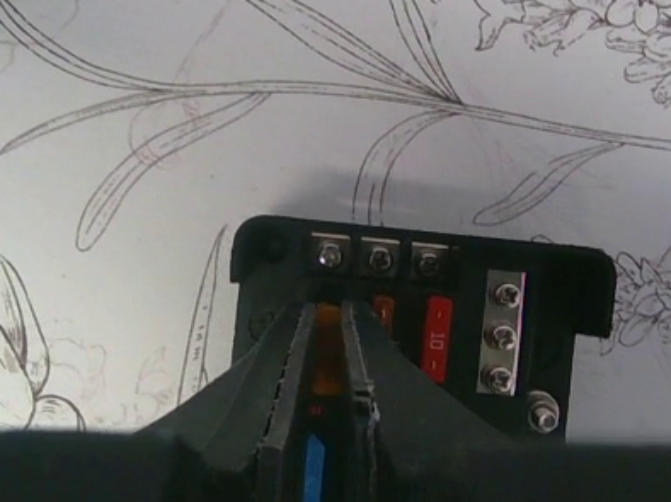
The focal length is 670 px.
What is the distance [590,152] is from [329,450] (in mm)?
109

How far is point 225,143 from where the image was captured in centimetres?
18.3

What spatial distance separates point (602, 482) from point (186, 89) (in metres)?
0.168

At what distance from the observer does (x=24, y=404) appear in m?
0.183

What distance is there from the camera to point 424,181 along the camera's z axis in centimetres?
18.4

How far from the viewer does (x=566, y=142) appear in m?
0.185

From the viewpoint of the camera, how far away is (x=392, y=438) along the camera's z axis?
7.6 cm

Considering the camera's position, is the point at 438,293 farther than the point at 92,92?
No

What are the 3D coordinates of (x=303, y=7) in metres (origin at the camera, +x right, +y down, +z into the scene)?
(-0.009, -0.067, 0.182)

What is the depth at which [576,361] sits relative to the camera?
7.35 inches

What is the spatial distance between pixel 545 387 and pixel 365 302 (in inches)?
1.94

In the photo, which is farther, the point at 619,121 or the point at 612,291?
the point at 619,121

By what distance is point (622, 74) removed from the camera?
0.608 ft

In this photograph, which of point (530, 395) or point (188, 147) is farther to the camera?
point (188, 147)

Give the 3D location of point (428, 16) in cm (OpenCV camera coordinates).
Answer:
(2.6, -6.5, 18.3)

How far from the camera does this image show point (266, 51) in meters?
0.182

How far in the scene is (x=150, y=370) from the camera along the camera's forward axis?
18.3 centimetres

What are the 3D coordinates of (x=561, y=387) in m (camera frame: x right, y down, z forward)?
(0.055, 0.033, 0.163)

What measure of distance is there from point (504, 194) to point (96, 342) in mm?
119

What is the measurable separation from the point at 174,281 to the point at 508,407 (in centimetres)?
9.3

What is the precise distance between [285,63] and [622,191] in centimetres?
10.0
